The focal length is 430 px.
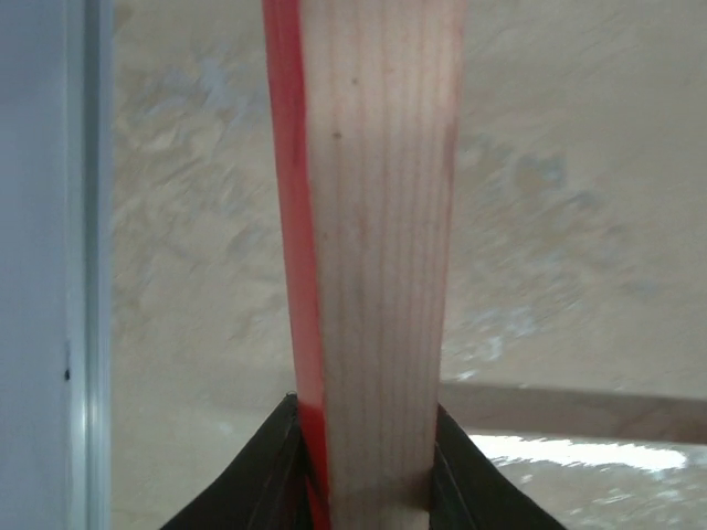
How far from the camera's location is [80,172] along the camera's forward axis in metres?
0.216

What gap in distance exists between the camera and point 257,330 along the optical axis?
0.724 feet

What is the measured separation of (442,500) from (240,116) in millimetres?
191

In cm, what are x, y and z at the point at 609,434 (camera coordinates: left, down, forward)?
(-13.6, 9.0, 22.9)

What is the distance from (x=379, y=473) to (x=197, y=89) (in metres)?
0.198

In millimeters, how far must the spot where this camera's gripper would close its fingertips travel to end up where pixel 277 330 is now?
132

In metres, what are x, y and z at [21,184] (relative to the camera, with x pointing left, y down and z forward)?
(0.165, -0.040, 0.211)

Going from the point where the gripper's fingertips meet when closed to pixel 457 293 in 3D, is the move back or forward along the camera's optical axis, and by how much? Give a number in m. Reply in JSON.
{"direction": "forward", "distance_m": 0.123}

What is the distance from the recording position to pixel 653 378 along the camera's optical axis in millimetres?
225

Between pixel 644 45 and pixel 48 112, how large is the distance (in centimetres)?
29.5

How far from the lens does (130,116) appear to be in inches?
8.12

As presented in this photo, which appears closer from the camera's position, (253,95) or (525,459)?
(253,95)

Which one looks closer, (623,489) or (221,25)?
(221,25)

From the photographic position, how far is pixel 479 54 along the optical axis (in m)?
0.203

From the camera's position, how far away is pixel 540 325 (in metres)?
0.221

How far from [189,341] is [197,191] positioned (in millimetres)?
77

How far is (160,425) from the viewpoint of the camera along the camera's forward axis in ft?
0.746

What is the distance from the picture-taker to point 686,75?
8.08 inches

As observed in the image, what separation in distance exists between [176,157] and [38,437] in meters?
0.168

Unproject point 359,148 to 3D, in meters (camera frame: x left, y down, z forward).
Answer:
(0.000, -0.012, 0.044)

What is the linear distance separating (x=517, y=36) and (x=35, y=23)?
0.235 metres

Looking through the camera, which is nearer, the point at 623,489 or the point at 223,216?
the point at 223,216

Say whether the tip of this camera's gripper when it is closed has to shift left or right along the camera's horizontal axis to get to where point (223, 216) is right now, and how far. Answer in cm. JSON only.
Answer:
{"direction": "left", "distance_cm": 6.6}

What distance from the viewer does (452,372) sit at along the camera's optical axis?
22.4 cm

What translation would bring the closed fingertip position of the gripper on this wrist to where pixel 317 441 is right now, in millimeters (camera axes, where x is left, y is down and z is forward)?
(7, -8, -31)
